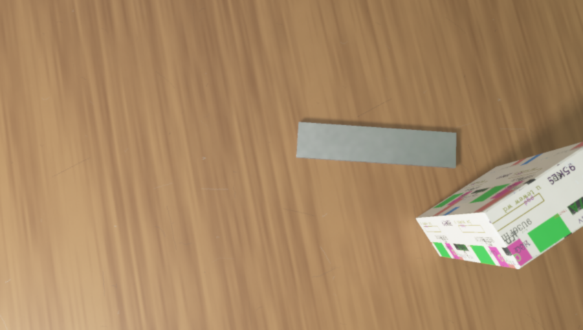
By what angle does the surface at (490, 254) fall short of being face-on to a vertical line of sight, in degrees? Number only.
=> 90
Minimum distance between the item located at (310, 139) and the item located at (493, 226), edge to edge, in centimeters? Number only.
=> 1.4
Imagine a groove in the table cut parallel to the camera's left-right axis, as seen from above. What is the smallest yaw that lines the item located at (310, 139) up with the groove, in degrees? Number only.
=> 4
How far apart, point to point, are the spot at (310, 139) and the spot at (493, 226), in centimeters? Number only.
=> 13.7
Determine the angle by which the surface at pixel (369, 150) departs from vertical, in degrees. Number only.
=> 90
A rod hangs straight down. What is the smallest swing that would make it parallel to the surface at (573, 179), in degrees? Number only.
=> 90
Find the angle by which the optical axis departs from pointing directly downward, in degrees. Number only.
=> 8
